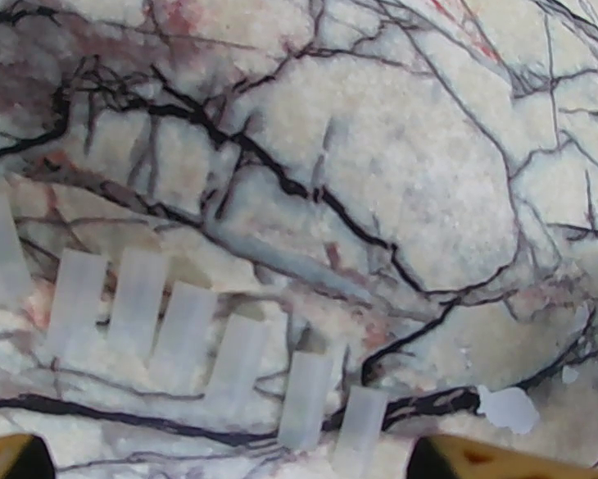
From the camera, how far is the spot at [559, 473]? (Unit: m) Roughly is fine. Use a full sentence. Relative to the camera, the spot at [559, 473] sits at a depth of 0.07m.
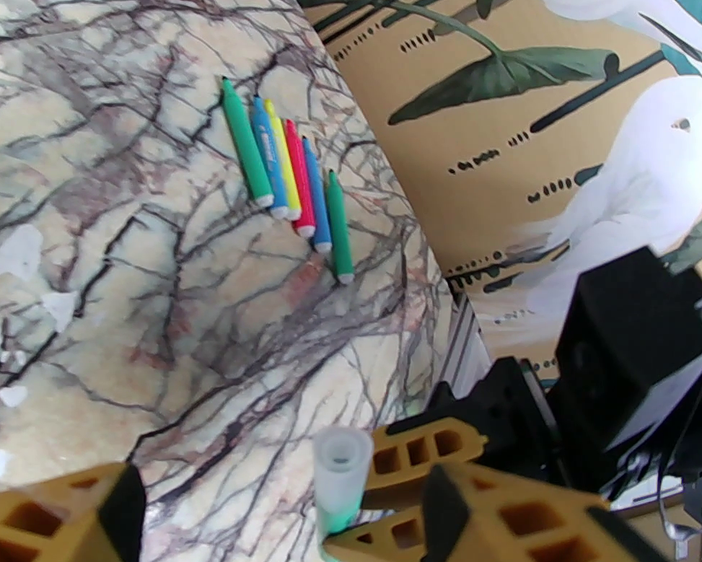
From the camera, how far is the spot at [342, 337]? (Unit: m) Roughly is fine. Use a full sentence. Relative to the camera, the spot at [342, 337] sits at a depth of 0.43m.
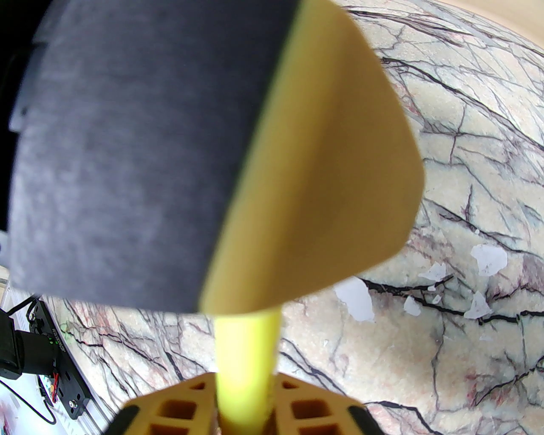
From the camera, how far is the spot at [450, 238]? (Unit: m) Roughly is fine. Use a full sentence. Relative to the camera, the spot at [450, 238] sits at a depth of 0.17m.
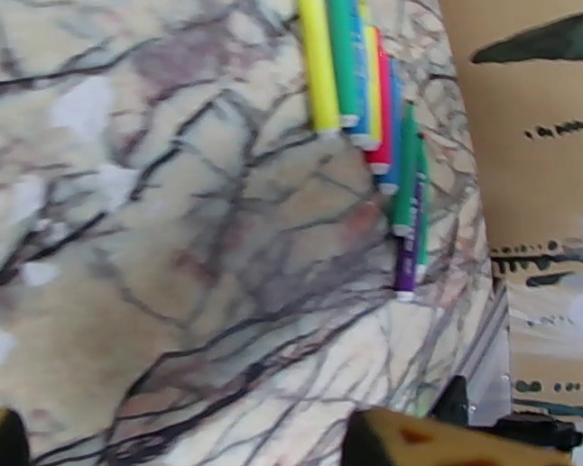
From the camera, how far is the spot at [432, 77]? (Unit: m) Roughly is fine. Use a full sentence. Relative to the camera, the spot at [432, 77] sits at a depth of 0.59m.
